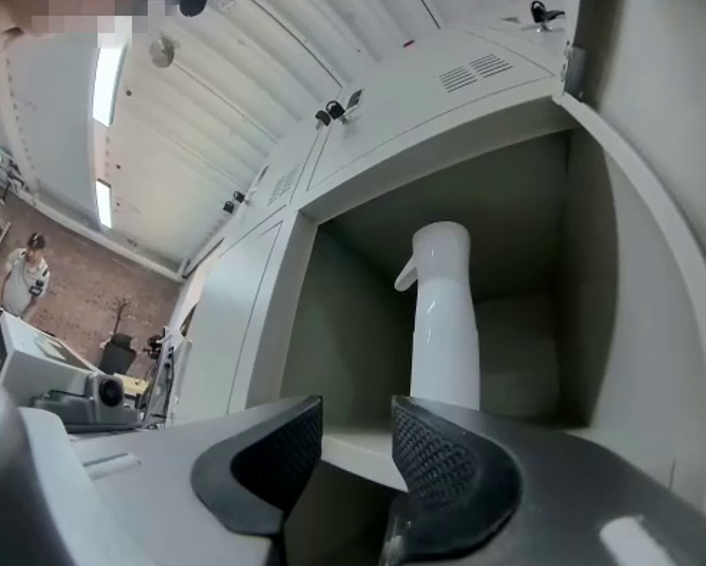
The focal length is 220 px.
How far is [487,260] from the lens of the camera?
0.29m

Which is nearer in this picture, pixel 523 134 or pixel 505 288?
pixel 523 134

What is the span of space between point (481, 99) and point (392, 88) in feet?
0.57

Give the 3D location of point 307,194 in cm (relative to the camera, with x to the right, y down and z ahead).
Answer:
(-5.1, -9.9, 23.0)

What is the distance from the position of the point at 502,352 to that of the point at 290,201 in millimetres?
443

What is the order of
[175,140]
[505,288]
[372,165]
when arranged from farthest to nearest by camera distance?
1. [175,140]
2. [505,288]
3. [372,165]

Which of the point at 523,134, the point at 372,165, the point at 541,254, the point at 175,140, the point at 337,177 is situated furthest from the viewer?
the point at 175,140

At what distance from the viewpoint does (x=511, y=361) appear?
339 mm

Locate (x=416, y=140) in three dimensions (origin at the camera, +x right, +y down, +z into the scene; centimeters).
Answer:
(4.9, -11.1, 14.7)

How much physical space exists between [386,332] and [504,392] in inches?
9.95

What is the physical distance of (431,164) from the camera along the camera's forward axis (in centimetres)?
15.3

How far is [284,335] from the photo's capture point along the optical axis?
0.18 metres

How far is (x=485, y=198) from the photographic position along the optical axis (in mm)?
197

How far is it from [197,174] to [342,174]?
255.4 cm

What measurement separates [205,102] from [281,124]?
66.0 centimetres

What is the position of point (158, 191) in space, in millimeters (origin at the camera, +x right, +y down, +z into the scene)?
(-2411, -1138, 2040)

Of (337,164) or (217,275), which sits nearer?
(337,164)

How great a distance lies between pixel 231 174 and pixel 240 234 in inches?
82.56

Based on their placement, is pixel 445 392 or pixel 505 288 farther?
pixel 505 288

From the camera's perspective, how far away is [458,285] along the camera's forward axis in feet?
0.57

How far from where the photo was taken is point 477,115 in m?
0.12

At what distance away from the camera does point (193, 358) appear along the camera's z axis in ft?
0.91

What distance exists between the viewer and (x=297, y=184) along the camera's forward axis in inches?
10.54
